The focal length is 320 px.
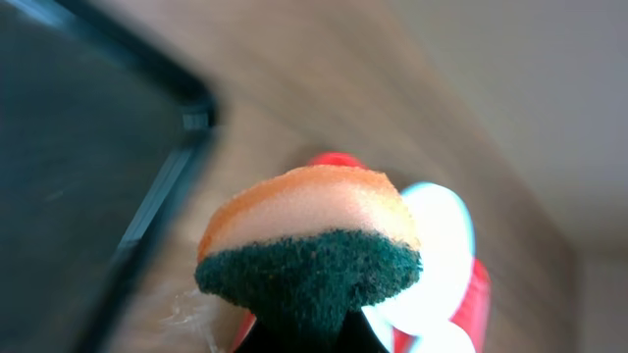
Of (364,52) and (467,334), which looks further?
(467,334)

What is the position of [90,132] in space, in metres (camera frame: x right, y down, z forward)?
(-0.151, -0.030, 0.212)

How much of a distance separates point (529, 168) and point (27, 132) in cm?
76.1

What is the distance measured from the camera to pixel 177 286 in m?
0.241

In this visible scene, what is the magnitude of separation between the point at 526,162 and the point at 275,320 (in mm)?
714

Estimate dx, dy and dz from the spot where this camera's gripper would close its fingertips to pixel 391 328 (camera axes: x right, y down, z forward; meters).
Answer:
(0.092, 0.148, 0.284)

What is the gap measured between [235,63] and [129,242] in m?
0.172

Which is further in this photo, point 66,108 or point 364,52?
point 364,52

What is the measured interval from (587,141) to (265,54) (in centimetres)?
55.1

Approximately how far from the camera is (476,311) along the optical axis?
502mm

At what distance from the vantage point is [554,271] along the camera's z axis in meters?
0.770

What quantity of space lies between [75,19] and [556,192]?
0.850 m

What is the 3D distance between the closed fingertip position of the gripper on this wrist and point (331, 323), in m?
0.032

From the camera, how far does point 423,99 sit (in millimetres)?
467

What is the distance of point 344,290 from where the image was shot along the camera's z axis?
0.067 metres

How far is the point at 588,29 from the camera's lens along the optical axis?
1.207 ft

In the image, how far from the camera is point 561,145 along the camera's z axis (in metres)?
0.555

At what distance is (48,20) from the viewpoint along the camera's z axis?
0.666 ft

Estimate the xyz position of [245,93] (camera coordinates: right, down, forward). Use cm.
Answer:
(-6.3, -7.6, 28.9)

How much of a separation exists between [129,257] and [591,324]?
115.3 centimetres

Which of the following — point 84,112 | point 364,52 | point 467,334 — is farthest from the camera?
point 467,334

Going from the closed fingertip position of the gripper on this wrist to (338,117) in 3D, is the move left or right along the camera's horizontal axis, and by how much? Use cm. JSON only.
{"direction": "right", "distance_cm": 2.7}

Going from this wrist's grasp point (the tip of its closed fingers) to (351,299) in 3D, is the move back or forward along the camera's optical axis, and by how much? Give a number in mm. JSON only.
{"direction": "back", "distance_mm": 26}

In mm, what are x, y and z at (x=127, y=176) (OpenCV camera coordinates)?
(-132, 0, 223)

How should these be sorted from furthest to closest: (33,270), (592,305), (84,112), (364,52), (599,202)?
(592,305)
(599,202)
(364,52)
(84,112)
(33,270)

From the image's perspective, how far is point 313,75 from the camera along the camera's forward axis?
0.340 m

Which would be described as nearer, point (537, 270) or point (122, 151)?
point (122, 151)
